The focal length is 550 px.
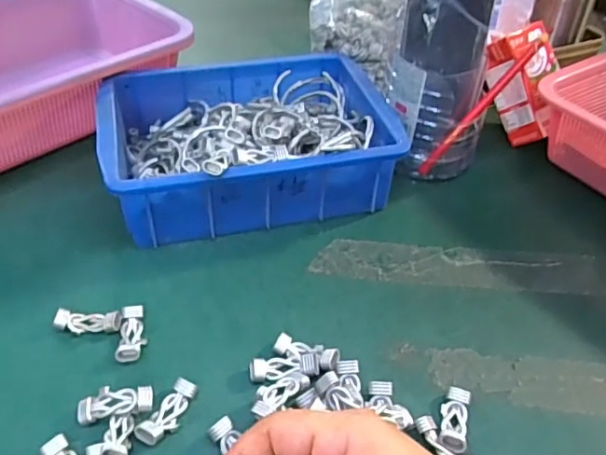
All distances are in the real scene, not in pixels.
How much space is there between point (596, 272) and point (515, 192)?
116mm

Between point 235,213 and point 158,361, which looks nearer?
point 158,361

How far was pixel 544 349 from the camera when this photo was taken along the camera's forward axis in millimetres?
393

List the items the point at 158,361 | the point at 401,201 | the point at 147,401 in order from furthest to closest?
the point at 401,201, the point at 158,361, the point at 147,401

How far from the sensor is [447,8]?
1.557 feet

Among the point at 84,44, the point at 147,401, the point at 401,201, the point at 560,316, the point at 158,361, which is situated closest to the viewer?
the point at 147,401

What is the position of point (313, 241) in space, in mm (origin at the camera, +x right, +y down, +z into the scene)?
(9, 11, 464)

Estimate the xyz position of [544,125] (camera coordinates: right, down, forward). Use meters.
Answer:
(0.233, -0.099, 0.537)

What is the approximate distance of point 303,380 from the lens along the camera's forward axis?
0.354m

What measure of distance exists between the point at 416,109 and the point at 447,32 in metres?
0.070

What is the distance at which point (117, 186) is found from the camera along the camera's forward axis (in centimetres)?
40.2

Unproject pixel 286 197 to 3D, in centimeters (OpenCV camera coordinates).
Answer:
(-1.3, -2.5, 45.2)

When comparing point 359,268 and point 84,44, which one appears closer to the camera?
point 359,268

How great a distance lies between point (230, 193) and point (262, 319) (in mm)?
103

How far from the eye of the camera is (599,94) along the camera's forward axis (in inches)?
22.09

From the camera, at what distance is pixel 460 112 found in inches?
20.13

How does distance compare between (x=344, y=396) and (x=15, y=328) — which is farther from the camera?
(x=15, y=328)

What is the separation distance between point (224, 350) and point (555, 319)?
0.244 metres

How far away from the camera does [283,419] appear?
235 millimetres

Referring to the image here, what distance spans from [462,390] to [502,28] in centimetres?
40.5

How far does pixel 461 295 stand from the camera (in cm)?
42.8

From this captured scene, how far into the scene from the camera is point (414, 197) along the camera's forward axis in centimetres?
51.8

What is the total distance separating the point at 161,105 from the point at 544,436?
42.8cm
